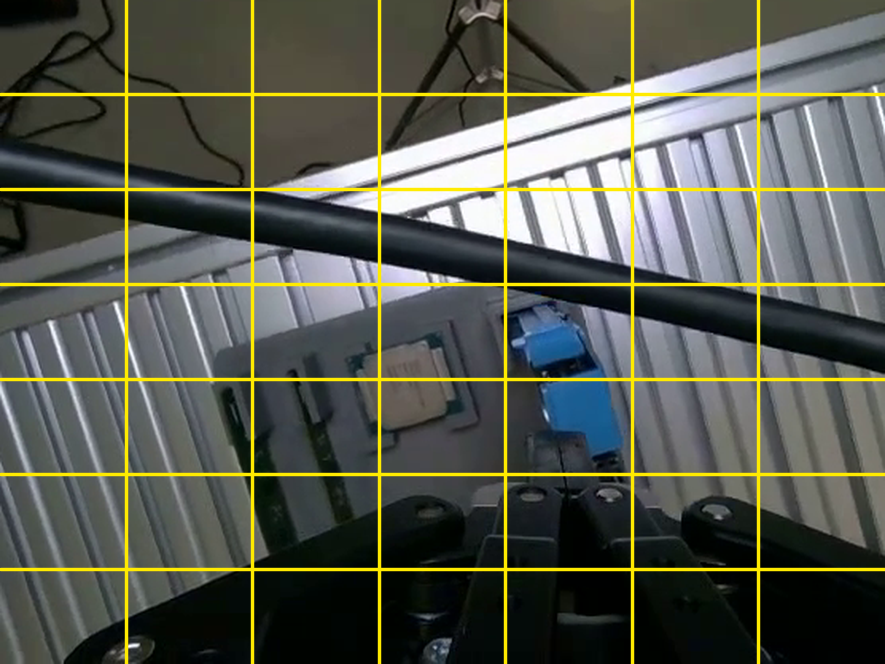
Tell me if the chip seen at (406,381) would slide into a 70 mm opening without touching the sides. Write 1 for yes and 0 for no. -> 1
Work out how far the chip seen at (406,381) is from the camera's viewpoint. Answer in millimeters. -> approximately 333 mm
